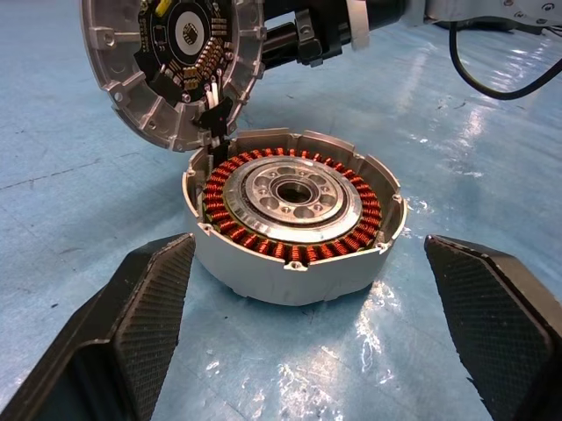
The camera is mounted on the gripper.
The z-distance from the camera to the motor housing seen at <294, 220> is 136 mm.
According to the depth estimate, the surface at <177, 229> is 160 mm from the camera.
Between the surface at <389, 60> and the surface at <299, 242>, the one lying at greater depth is the surface at <389, 60>.
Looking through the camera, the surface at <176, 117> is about 138 mm away.
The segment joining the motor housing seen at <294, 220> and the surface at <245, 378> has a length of 59 mm.
